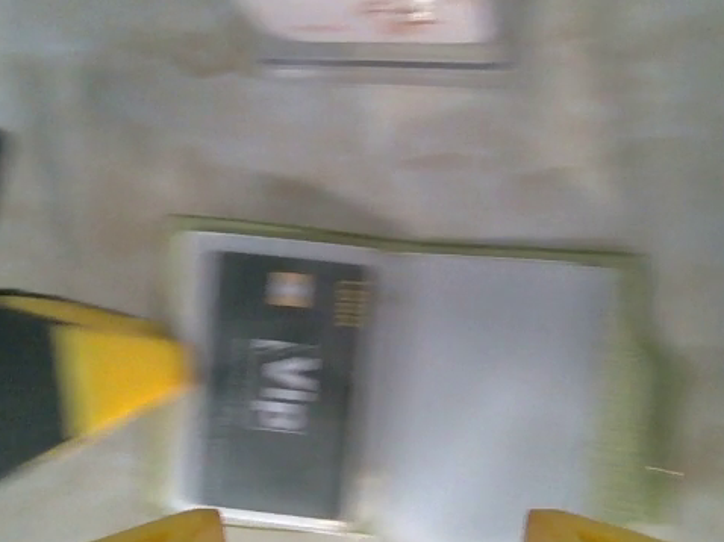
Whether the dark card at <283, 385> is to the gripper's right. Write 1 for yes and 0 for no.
0
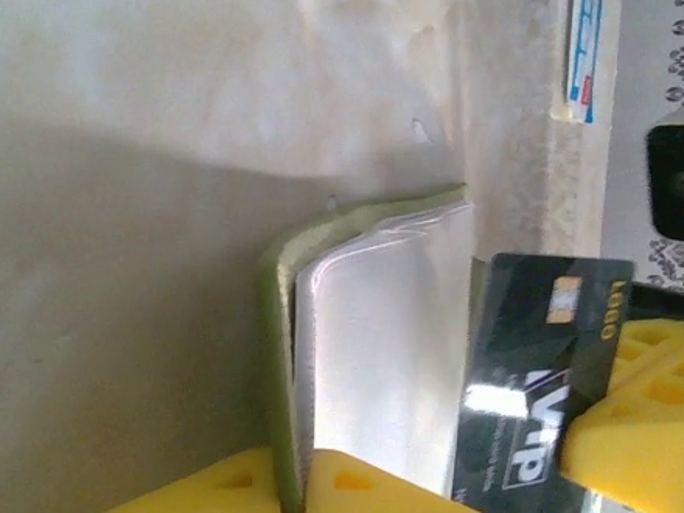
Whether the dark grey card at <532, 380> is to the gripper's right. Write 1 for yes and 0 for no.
1
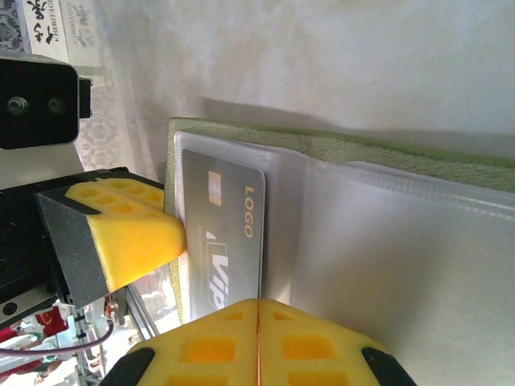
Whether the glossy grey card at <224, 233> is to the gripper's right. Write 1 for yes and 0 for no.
0
